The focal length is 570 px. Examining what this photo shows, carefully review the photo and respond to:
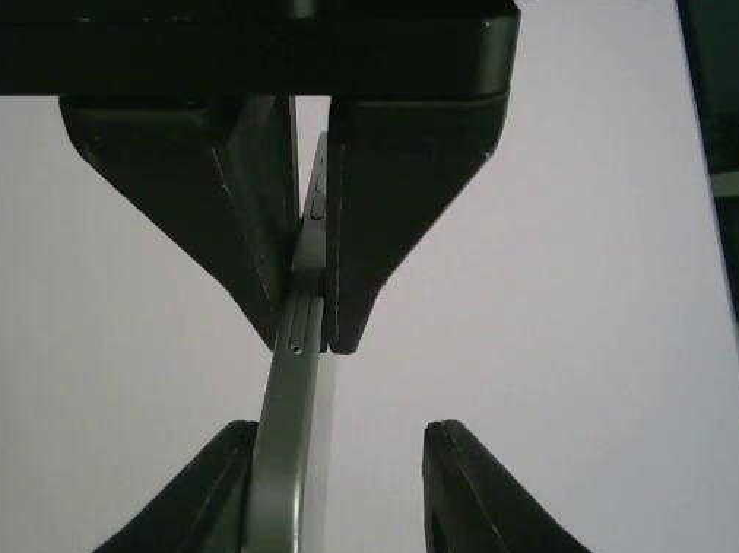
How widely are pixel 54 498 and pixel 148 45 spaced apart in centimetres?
53.4

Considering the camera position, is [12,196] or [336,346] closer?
[336,346]

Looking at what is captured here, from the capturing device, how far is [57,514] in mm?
486

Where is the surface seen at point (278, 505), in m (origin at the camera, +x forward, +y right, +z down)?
(0.080, -0.013, 0.032)

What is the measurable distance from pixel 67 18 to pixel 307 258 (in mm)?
68

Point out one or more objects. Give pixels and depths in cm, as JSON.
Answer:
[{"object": "phone", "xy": [297, 489], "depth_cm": 8.2}]

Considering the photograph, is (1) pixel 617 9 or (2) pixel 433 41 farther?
(1) pixel 617 9

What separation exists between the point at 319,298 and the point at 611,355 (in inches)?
23.18

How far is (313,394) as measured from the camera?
0.313 ft

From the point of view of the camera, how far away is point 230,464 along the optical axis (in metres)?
0.081

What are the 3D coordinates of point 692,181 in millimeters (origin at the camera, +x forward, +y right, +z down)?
(642, 357, -105)

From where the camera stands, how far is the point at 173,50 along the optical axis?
0.064 metres

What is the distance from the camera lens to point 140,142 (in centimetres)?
7.2

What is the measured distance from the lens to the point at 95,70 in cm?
6.6

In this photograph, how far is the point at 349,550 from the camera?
56.5cm

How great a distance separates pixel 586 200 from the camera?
1.979 ft

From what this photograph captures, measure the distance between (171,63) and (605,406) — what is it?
0.653 m

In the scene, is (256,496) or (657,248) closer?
(256,496)
